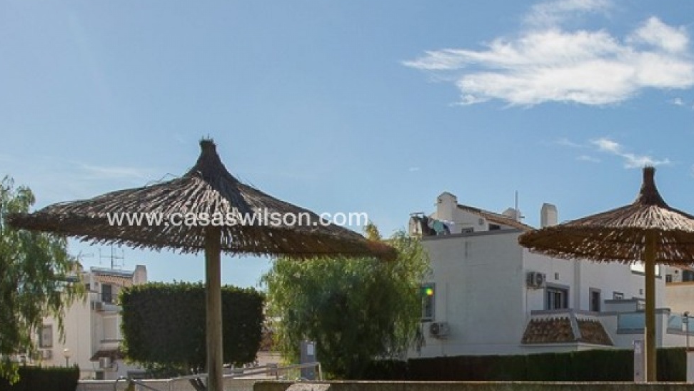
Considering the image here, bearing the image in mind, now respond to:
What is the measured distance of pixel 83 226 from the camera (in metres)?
7.63

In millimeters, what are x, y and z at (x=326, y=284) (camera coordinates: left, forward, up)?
(751, 40912, -3218)

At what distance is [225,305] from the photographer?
140 ft

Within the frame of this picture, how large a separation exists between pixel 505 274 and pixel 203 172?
129ft

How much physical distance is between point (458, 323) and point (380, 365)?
742 cm

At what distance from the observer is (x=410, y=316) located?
1631 inches

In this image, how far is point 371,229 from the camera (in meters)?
37.9

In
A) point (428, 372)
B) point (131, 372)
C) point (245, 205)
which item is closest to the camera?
point (245, 205)

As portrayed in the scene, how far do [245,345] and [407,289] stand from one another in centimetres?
692

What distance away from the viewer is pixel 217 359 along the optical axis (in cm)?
783

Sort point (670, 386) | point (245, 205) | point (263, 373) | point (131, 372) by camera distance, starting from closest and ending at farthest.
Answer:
1. point (670, 386)
2. point (245, 205)
3. point (263, 373)
4. point (131, 372)

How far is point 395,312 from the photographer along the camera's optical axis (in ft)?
135

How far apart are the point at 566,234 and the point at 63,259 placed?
74.9 feet

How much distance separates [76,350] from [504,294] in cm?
3084

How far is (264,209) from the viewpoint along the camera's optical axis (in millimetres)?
7852

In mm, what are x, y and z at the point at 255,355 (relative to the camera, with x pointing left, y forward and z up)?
(3581, 44066, -6298)

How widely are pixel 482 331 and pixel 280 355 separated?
8.57m

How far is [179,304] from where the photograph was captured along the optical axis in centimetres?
4208

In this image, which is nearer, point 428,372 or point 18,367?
point 18,367

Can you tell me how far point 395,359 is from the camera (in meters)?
42.7

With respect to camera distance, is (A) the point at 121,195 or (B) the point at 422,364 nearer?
(A) the point at 121,195

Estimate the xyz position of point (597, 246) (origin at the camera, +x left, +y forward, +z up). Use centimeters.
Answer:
(-270, 1251, -56)
